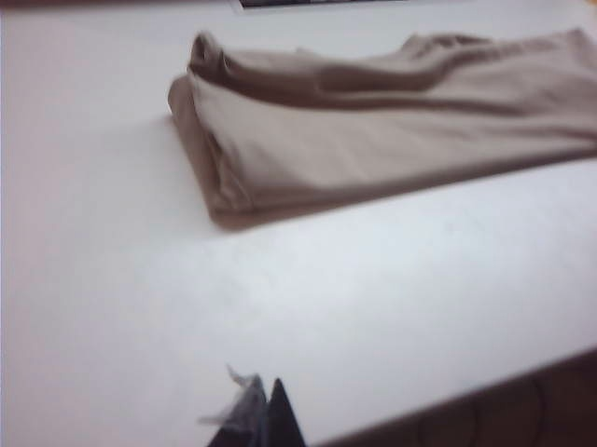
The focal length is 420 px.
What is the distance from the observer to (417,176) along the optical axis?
15.27 inches

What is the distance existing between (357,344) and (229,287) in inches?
3.84

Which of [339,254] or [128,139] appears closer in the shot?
[339,254]

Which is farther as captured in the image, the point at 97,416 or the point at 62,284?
the point at 62,284

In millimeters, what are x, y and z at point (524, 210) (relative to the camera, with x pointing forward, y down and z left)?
(367, -12, -188)

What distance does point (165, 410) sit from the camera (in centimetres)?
24.6

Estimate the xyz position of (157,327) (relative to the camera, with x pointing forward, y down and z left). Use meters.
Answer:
(0.279, 0.067, 0.098)

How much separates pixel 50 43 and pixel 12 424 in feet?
1.465

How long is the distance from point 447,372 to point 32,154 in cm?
38.4

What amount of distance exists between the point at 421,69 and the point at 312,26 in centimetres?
17.7

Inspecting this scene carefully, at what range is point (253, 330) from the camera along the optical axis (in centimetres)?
28.1

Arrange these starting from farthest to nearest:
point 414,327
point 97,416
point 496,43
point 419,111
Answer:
1. point 496,43
2. point 419,111
3. point 414,327
4. point 97,416

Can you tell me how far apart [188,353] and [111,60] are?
14.94 inches

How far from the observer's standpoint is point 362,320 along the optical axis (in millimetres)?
290

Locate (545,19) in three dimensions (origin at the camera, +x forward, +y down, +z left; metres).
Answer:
(0.630, -0.306, -0.355)

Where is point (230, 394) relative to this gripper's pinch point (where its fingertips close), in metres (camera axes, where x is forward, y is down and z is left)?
(0.159, 0.064, 0.036)

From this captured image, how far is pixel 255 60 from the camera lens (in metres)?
0.402

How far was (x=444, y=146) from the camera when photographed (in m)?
0.417

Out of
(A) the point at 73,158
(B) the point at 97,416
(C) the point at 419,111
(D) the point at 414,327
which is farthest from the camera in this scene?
(C) the point at 419,111

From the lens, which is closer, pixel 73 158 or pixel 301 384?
pixel 301 384

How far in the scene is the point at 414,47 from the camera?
1.740 ft

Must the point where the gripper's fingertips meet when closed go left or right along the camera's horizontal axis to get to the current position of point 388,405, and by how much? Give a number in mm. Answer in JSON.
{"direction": "right", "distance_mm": 58}

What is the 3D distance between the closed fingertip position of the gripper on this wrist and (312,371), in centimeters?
18.0

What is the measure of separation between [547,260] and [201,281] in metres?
0.266

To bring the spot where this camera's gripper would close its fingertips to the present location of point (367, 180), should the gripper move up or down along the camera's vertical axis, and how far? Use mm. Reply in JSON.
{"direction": "up", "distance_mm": 78}

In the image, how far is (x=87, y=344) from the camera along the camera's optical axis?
0.881ft

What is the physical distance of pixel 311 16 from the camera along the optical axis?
0.590m
